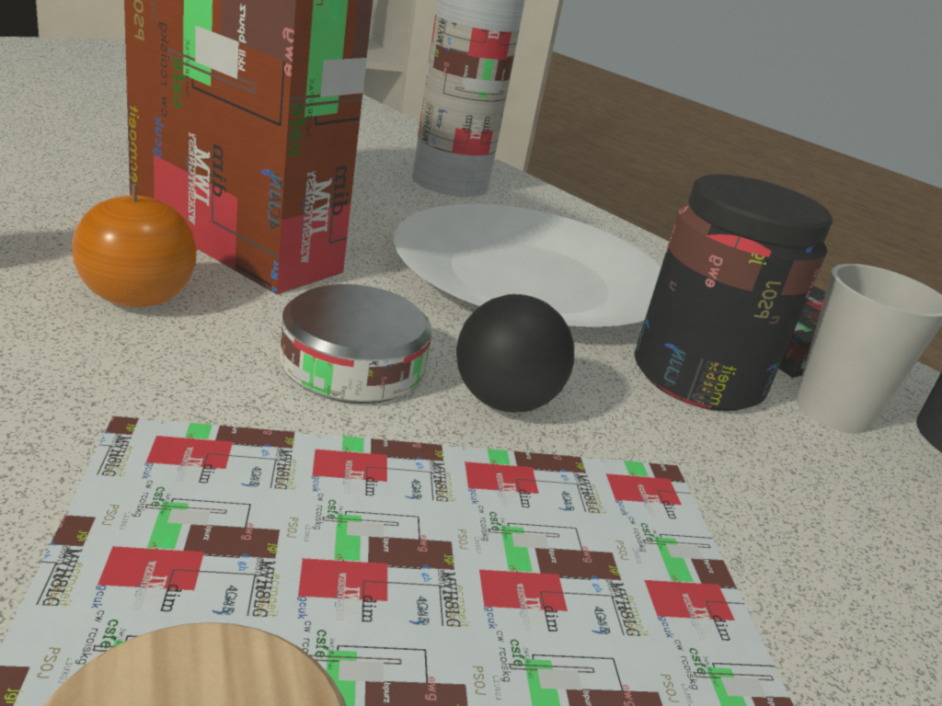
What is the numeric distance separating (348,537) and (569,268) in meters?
0.361

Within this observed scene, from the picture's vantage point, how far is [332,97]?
516 millimetres

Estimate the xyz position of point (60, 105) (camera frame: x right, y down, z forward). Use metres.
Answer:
(-0.399, -0.241, 0.811)

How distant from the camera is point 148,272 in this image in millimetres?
475

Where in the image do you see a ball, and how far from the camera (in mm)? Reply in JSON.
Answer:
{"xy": [515, 353], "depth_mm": 437}

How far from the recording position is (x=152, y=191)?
1.971 feet

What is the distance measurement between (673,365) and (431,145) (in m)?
0.361

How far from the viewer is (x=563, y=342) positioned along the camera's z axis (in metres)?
0.449

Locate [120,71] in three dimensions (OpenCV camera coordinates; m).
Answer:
(-0.400, -0.322, 0.953)

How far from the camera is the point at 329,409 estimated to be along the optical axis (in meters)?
0.450

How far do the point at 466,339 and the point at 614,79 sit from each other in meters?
5.438

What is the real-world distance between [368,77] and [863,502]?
1723 mm

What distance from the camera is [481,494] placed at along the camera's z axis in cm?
41.0

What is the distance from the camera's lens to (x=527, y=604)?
1.156 ft

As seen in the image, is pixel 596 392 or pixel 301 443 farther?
pixel 596 392

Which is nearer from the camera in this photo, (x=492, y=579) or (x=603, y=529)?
(x=492, y=579)

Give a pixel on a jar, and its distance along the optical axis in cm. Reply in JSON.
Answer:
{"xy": [731, 290], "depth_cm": 47.7}

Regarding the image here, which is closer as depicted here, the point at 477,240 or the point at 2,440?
the point at 2,440

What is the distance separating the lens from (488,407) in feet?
1.572
